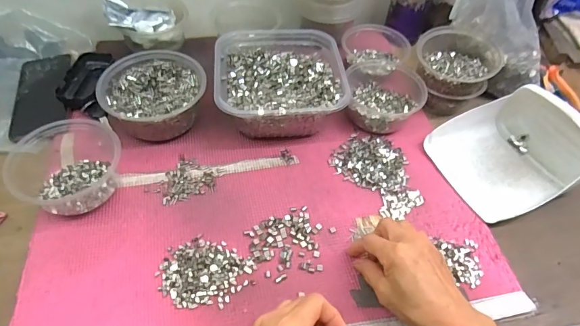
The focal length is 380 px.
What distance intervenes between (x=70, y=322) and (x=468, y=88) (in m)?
0.560

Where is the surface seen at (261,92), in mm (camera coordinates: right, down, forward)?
(-39, -96, 521)

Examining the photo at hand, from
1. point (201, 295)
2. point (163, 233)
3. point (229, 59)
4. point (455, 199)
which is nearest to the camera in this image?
point (201, 295)

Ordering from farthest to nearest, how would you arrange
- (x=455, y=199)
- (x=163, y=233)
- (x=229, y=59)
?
1. (x=229, y=59)
2. (x=455, y=199)
3. (x=163, y=233)

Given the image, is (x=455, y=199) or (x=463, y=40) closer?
(x=455, y=199)

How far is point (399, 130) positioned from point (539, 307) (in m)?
0.266

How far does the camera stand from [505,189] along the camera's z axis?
1.654 feet

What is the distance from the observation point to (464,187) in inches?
19.63

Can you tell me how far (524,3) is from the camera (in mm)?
574

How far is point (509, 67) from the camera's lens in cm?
57.4

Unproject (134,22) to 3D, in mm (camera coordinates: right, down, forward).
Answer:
(-234, -212, 578)

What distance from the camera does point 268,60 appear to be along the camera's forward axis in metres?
0.566

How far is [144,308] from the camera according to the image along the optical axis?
385 mm

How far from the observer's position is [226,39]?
55.1 cm

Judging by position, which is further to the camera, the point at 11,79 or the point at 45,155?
the point at 11,79

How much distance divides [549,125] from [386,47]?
289mm

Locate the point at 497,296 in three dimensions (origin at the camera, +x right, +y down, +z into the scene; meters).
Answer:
(0.222, 0.143, 0.410)

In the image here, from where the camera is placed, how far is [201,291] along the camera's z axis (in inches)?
15.51

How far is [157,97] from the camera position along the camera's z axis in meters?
0.526

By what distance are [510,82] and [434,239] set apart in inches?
12.06

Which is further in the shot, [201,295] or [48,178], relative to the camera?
[48,178]

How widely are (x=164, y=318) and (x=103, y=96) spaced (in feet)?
0.930

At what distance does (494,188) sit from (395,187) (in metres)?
0.134
